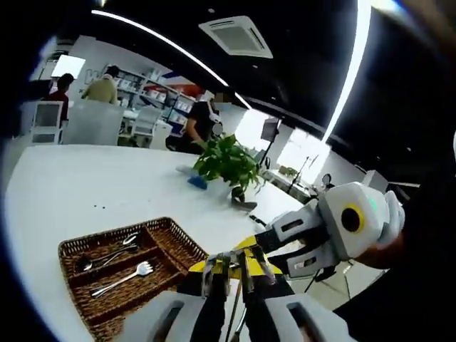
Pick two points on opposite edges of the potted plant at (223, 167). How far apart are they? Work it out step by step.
True span ≈ 24.0 cm
Endpoints: (210, 181), (244, 147)
Span in pixels = √((244 − 210)² + (181 − 147)²) = 48 px
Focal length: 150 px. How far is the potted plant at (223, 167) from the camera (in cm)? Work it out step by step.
Depth = focal length × true span / span in pixels = 150 × 24.0 / 48 = 75.0 cm
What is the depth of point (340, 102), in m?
1.80
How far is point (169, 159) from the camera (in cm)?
98.7
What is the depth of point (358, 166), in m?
3.97
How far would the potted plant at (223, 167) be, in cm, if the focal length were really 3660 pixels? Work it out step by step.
Depth = focal length × true span / span in pixels = 3660 × 24.0 / 48 = 1830.0 cm
